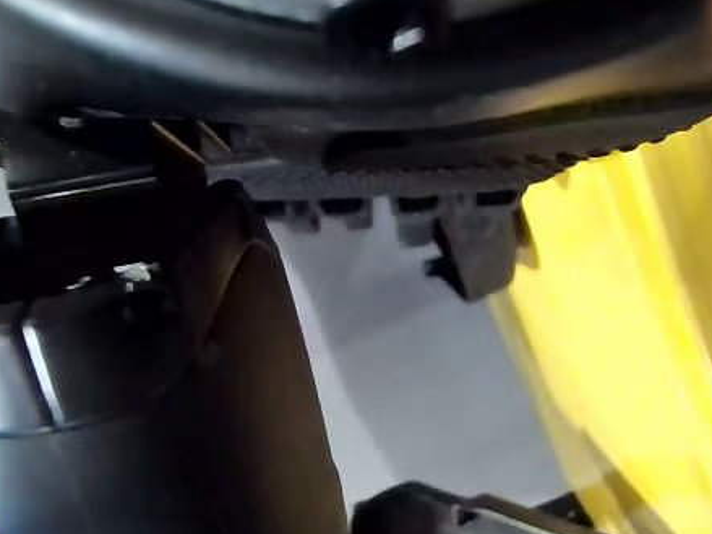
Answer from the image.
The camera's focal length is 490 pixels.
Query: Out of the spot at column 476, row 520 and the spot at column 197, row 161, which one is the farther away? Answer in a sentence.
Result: Looking at the spot at column 476, row 520 and the spot at column 197, row 161, the one further back is the spot at column 476, row 520.
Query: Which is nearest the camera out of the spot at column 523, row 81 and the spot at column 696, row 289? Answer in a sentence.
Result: Looking at the spot at column 523, row 81 and the spot at column 696, row 289, the camera sits closer to the spot at column 523, row 81.
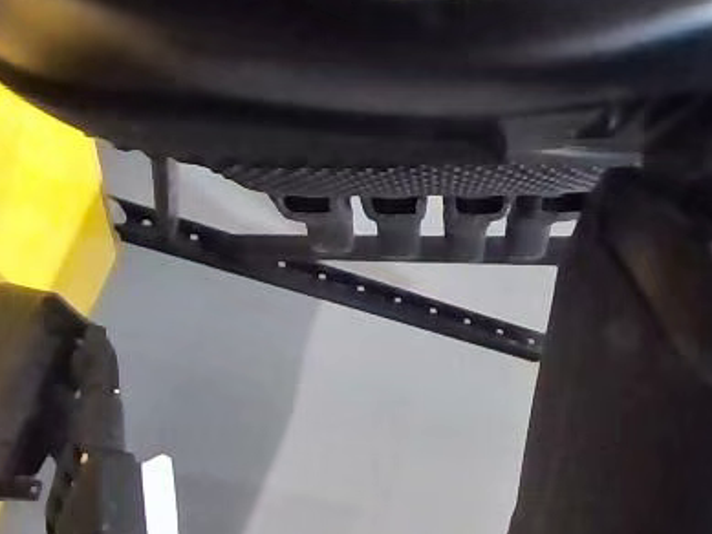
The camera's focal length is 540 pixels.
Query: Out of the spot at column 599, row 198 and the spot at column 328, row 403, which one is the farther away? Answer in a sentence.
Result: Looking at the spot at column 599, row 198 and the spot at column 328, row 403, the one further back is the spot at column 328, row 403.
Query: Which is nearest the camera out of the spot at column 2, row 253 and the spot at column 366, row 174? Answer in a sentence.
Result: Looking at the spot at column 2, row 253 and the spot at column 366, row 174, the camera sits closer to the spot at column 366, row 174.
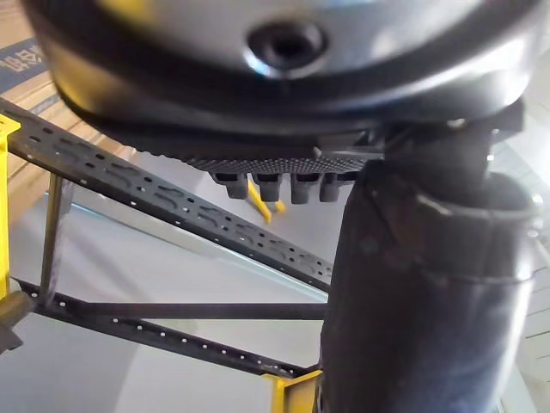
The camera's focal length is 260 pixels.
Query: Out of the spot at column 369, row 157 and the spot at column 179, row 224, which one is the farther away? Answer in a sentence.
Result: Looking at the spot at column 369, row 157 and the spot at column 179, row 224, the one further back is the spot at column 179, row 224.
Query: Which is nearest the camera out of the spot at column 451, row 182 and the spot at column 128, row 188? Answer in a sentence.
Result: Looking at the spot at column 451, row 182 and the spot at column 128, row 188, the camera sits closer to the spot at column 451, row 182.
